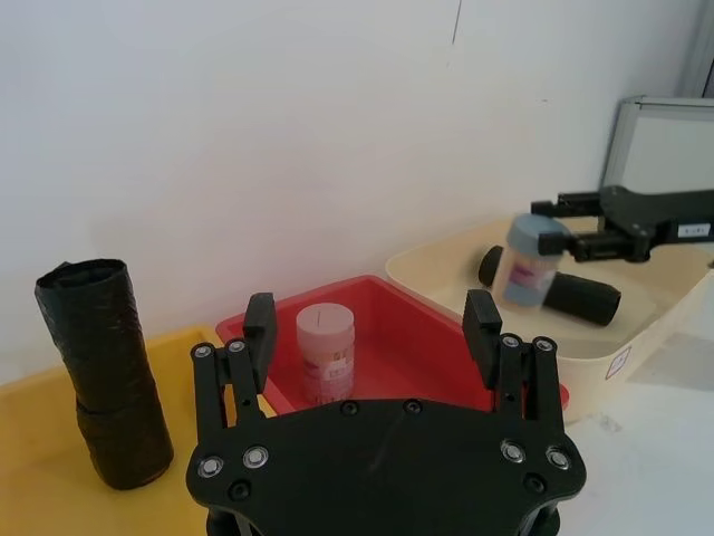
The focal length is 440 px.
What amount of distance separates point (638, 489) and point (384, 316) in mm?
259

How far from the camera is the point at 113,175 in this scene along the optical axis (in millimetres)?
349

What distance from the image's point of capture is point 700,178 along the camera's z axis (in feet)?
2.414

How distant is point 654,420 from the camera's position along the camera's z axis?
15.67 inches

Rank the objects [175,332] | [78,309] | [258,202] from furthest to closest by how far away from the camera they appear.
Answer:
[258,202] → [175,332] → [78,309]

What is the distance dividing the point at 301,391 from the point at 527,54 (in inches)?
20.38

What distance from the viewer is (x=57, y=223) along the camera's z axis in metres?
0.335

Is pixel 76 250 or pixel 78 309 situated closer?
pixel 78 309

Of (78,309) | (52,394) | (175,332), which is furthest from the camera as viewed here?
(175,332)

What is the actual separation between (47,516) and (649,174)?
3.118 feet

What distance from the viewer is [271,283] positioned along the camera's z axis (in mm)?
476

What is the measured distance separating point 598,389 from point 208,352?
1.120ft

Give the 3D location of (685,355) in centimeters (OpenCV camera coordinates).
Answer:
(38.3, 10.2, 50.4)

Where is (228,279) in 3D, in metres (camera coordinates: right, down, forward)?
(-0.128, 0.012, 0.442)

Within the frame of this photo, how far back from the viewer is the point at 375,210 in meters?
0.531

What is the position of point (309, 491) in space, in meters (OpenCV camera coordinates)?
(-0.011, 0.052, 0.101)

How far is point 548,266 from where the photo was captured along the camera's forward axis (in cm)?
36.4

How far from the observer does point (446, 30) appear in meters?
0.490

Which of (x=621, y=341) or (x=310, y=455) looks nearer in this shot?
(x=310, y=455)

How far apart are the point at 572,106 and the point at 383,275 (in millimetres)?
422

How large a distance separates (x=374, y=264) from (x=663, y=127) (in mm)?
591

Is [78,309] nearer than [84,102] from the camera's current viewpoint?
Yes

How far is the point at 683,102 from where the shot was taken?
72.4 centimetres
